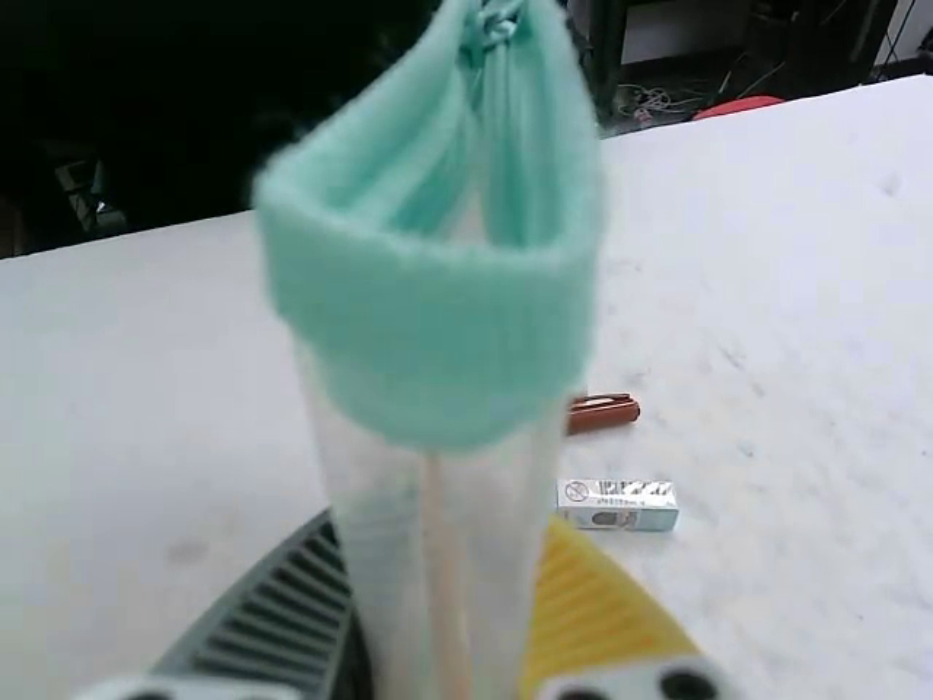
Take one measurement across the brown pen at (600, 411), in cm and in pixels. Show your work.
True size ≈ 3.6 cm
Edge pixels: (569, 417), (639, 404)
Size in pixels = √((639 - 569)² + (417 - 404)²) = 71 px
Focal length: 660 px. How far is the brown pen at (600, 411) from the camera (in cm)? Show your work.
Distance from the camera = focal length × true size / size in pixels = 660 × 3.6 / 71 = 33.5 cm
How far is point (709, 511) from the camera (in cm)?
29.6
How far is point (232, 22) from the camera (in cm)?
48.5
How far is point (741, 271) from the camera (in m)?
0.425
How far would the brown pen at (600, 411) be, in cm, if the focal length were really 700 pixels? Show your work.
Distance from the camera = focal length × true size / size in pixels = 700 × 3.6 / 71 = 35.5 cm
